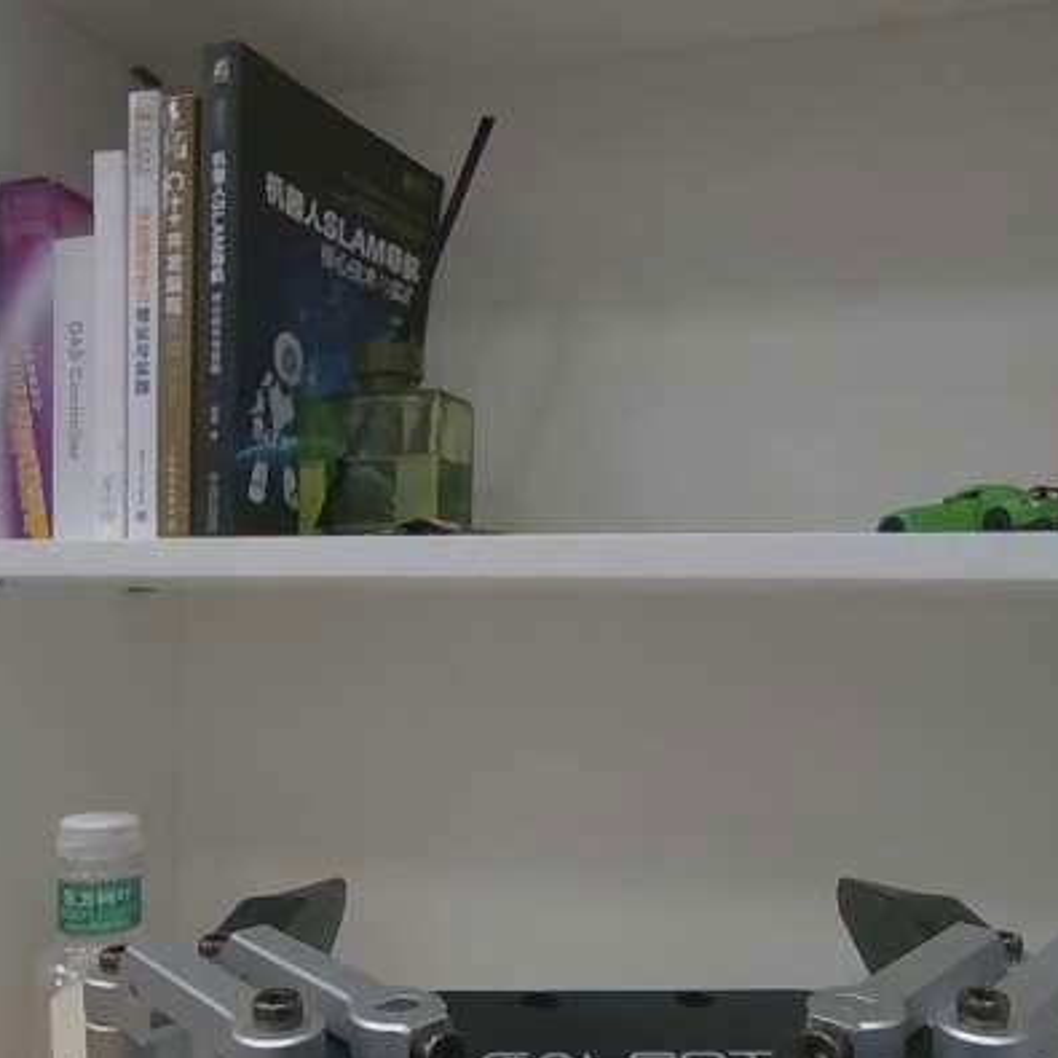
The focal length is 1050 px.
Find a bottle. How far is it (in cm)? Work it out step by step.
Position in the image: (389, 448)
Edge pixels: (298, 436), (472, 436)
Size in pixels = 472 - 298 = 174 px
Actual size ≈ 9.8 cm
Distance from the camera = focal length · actual size / size in pixels = 1050 · 9.8 / 174 = 59.1 cm
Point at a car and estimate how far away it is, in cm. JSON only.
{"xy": [997, 507], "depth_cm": 42.9}
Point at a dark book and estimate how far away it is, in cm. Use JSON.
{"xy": [317, 212], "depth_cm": 59.0}
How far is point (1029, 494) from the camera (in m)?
0.430
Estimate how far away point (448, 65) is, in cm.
67.3
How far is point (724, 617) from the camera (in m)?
0.649
